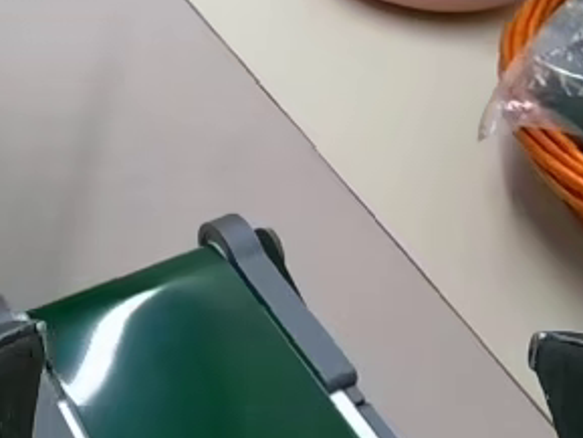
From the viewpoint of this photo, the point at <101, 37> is 50.0 centimeters away.
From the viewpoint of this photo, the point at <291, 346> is 27.3 centimeters away.
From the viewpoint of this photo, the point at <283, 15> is 53.8 centimeters away.
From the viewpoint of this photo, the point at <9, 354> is 8.6 centimeters away.
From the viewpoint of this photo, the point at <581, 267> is 40.7 centimeters away.
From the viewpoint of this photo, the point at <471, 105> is 49.1 centimeters away.
